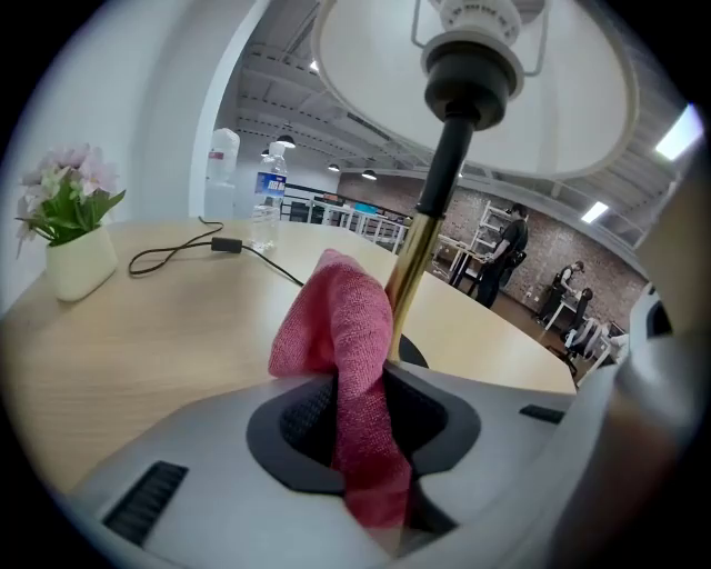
Camera distance of the pink cloth @ <340, 332>? Answer in metres.
Answer:
The depth is 0.096 meters.
Tell me how far it is between the spot at pixel <349, 140> and the pink cloth @ <340, 332>. Answer in metres.
Answer:
My estimate is 5.794 meters.
distance camera the spot at pixel <357, 355>
Answer in metres.
Answer:
It's about 0.089 meters away.
In terms of depth, which comes first from the camera: the spot at pixel <361, 197> or the spot at pixel <276, 158>?
Answer:
The spot at pixel <276, 158> is nearer.
Estimate the distance between the camera and the spot at pixel <349, 140>. Answer in metres.
Answer:
About 4.129 meters.
How far is the spot at pixel <243, 249> from where the picture was taken? Answer in metres.
Answer:
The depth is 0.323 meters.
How far from the camera would you say the spot at pixel <270, 137> is? Answer in metres.
Answer:
The depth is 3.834 meters.
